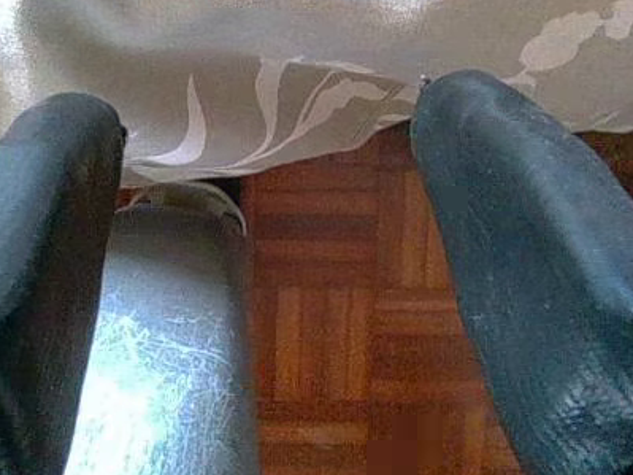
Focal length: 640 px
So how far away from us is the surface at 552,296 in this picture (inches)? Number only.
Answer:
2.5
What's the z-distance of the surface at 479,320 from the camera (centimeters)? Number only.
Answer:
7.9
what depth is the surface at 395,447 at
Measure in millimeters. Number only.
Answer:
724
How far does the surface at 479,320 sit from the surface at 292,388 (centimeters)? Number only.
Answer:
64.3
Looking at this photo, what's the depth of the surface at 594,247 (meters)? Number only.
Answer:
0.062
